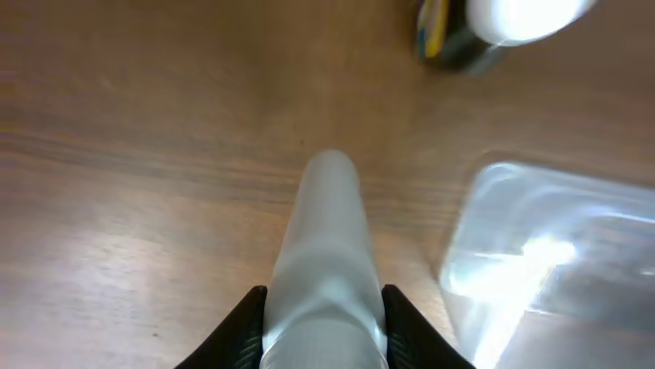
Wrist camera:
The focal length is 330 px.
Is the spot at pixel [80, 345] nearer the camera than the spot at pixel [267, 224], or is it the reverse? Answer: the spot at pixel [267, 224]
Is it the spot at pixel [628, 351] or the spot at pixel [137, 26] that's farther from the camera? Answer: the spot at pixel [628, 351]
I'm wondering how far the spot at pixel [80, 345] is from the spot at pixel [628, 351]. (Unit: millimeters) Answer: about 484 millimeters
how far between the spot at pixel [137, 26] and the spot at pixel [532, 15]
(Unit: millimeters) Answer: about 225 millimeters
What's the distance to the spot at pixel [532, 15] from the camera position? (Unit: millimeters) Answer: about 99 millimeters
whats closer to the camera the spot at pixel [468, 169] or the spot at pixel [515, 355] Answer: the spot at pixel [468, 169]
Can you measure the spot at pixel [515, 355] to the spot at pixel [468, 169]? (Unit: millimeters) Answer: about 176 millimeters
